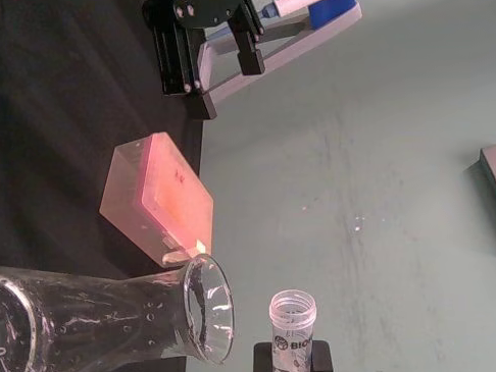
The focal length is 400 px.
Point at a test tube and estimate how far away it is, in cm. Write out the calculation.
Position in the image: (294, 344)
Opposite edges: (271, 362), (310, 362)
Size in the image = 310 - 271 = 39 px
Actual size: about 1.4 cm
Distance = focal length * actual size / size in the image = 400 * 1.4 / 39 = 14.4 cm
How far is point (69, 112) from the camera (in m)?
0.327
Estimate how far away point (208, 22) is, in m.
0.253
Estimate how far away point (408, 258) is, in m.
0.783
